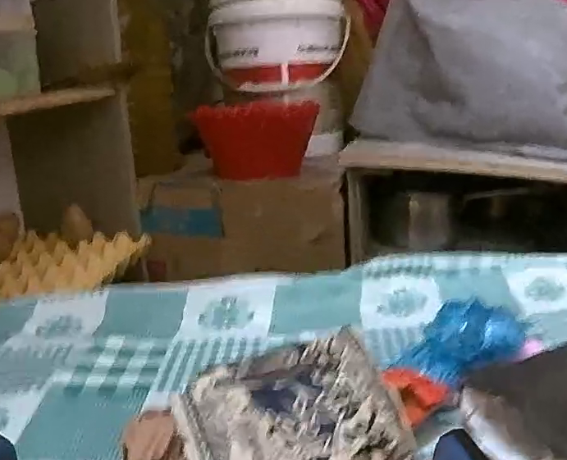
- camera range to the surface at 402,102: 1000 millimetres
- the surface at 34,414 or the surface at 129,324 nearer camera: the surface at 34,414
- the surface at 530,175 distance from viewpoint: 766 millimetres
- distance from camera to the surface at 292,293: 464 millimetres
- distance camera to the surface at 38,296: 491 millimetres
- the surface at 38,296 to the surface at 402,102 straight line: 788 millimetres
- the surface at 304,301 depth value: 454 millimetres
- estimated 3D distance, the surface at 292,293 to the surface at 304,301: 15 millimetres
